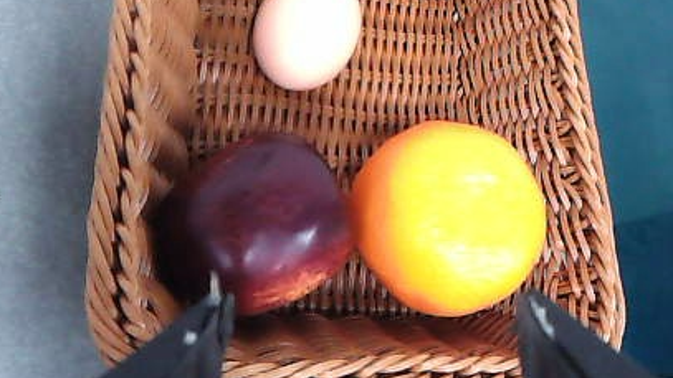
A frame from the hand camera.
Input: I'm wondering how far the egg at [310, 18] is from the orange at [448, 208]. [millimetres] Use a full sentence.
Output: The estimated distance from the egg at [310, 18] to the orange at [448, 208] is 98 mm.
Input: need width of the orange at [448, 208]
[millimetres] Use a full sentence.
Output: A gripper closing on the orange at [448, 208] needs an opening of about 73 mm.
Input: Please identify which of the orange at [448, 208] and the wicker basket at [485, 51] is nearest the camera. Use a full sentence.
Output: Between the orange at [448, 208] and the wicker basket at [485, 51], the one that comes first in depth is the orange.
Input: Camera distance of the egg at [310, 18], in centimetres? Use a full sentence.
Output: The egg at [310, 18] sits 30.7 cm from the camera.
